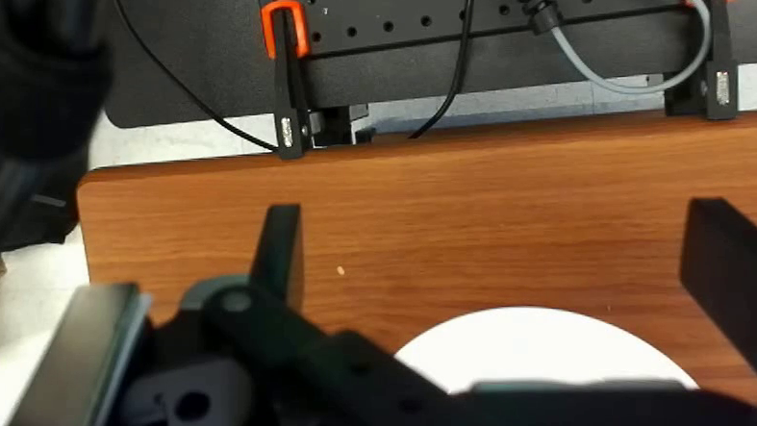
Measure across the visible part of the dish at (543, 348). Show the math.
True size ≈ 13.5 cm
Edges: (398, 350), (653, 346)
Size in the image = sqrt((653 - 398)^2 + (350 - 346)^2) = 255 px
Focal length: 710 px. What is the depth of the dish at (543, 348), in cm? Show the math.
Distance from the camera = focal length * true size / size in the image = 710 * 13.5 / 255 = 37.6 cm
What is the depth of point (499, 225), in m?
0.455
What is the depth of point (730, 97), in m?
0.411
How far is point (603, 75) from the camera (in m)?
0.472
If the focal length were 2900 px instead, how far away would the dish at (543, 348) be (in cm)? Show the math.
Distance from the camera = focal length * true size / size in the image = 2900 * 13.5 / 255 = 153.5 cm
